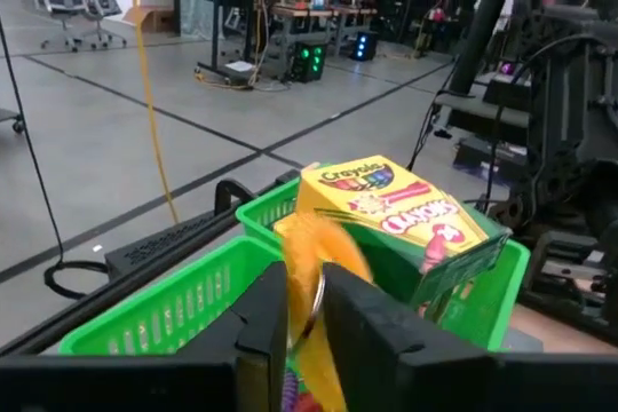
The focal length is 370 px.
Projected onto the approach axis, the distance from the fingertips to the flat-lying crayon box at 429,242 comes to 2.7 inches.
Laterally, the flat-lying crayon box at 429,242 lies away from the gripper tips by 2.7 inches right.
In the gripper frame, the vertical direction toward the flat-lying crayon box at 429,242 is down.
